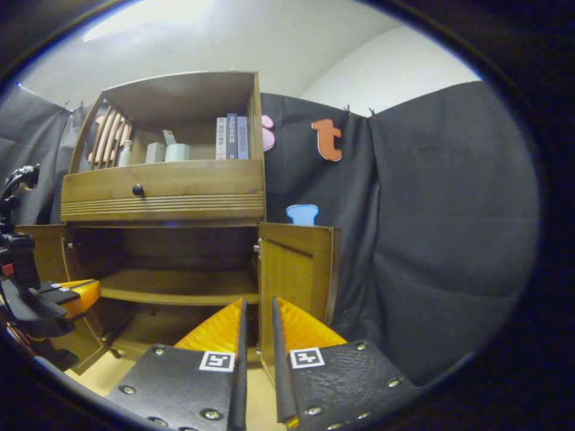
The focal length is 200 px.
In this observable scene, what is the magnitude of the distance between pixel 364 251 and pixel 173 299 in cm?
91.0

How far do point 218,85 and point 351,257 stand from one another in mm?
1031

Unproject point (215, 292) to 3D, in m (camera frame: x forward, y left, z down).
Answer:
(0.436, 0.179, 0.229)

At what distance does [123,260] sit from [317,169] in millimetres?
1013

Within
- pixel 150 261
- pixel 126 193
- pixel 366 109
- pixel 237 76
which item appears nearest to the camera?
pixel 126 193

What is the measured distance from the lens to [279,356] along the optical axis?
0.209 feet

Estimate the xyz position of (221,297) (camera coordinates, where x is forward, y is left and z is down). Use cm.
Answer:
(40.8, 15.3, 22.9)

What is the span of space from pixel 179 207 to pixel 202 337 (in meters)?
0.302

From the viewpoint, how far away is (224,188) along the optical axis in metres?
0.360

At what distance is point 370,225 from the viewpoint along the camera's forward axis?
0.990 m

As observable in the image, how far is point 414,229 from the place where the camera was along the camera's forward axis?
769 mm

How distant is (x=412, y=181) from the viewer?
2.637 ft

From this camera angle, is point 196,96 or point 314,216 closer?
point 196,96

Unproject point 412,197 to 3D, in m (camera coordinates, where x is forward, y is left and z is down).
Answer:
(0.803, -0.626, -0.104)

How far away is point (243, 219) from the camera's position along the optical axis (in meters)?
0.385

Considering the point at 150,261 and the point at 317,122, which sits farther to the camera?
the point at 317,122

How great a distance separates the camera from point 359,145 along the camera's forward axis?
111.3 cm

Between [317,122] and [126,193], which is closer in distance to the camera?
[126,193]

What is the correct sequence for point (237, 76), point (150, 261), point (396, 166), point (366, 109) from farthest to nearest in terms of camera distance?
1. point (366, 109)
2. point (396, 166)
3. point (150, 261)
4. point (237, 76)

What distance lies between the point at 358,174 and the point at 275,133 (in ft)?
1.771

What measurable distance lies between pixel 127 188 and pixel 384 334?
4.014 feet

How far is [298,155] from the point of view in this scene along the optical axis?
0.972 m

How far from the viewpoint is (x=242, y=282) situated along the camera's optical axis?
533mm
